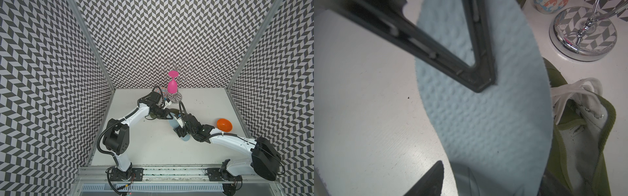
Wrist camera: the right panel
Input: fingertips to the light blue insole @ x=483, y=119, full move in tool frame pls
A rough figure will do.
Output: 0 cm right / 5 cm up / 1 cm back.
